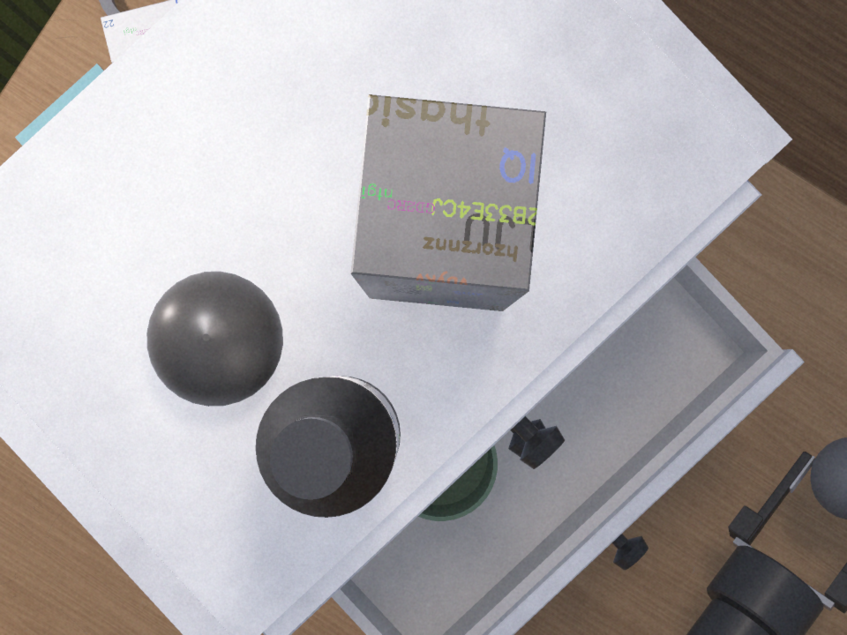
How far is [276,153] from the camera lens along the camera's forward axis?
33.09 inches

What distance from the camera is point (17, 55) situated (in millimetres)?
2234

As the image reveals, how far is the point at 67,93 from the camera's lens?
1.50 m

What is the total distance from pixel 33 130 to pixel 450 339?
777 millimetres

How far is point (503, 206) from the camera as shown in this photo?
62.3cm

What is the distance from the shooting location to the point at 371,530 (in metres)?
0.85

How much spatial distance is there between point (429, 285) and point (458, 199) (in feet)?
0.14

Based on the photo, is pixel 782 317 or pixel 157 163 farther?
pixel 782 317

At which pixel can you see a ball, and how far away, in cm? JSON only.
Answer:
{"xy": [214, 339], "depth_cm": 77.1}

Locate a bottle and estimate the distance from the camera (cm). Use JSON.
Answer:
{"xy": [327, 444], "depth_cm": 60.5}

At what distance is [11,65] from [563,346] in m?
1.58

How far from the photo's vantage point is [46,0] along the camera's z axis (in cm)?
221.2

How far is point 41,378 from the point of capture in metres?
0.84

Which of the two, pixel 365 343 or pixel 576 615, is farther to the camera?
pixel 576 615

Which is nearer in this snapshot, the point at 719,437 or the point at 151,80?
the point at 151,80

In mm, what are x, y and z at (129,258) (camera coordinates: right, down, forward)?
(-151, -30, 839)

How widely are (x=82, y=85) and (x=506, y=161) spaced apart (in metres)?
0.95

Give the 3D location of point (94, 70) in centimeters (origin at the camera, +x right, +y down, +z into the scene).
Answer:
(-30.1, -22.6, 149.6)

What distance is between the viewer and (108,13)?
58.10 inches
